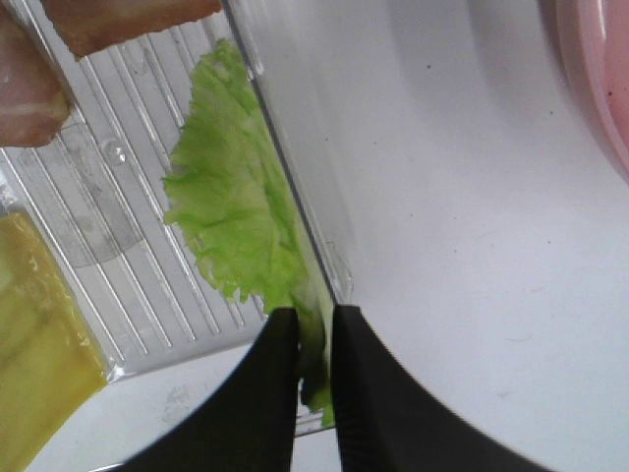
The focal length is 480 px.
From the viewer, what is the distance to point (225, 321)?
0.204m

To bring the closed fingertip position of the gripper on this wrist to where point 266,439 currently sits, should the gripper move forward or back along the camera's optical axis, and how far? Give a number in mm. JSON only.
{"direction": "back", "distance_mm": 54}

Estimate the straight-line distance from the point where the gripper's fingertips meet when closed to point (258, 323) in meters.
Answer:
0.088

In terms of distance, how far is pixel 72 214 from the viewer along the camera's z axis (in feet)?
0.614

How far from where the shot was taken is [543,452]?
0.232m

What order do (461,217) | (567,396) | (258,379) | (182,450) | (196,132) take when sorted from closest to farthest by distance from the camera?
(182,450) → (258,379) → (196,132) → (461,217) → (567,396)

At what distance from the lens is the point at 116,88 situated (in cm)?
17.0

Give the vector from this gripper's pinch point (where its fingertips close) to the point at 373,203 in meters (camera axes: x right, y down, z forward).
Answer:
(0.024, -0.036, 0.067)

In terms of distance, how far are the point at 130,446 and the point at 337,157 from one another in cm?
16.8

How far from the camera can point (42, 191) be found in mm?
184

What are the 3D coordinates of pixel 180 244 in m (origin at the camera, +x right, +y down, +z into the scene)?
(-0.052, 0.012, 0.191)

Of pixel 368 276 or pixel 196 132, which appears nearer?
pixel 196 132

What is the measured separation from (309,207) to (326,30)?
64 mm

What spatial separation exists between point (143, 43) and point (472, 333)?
17.2cm

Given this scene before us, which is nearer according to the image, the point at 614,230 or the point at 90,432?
the point at 614,230

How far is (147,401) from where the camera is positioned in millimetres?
220

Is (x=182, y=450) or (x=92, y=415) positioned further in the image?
(x=92, y=415)

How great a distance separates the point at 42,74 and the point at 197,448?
147 mm

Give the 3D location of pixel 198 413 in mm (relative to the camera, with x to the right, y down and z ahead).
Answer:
(-17, 30, 74)

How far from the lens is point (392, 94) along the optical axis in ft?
0.566

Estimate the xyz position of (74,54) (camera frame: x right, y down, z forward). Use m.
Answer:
(-0.075, -0.050, 0.155)

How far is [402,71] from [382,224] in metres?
0.058

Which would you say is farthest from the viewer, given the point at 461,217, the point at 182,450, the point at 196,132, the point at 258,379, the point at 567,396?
the point at 567,396

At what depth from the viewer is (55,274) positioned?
0.191 meters

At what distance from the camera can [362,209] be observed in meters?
0.188

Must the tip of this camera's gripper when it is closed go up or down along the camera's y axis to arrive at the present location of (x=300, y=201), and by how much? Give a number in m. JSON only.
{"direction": "up", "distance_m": 0.037}

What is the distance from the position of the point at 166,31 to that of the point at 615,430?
0.258 m
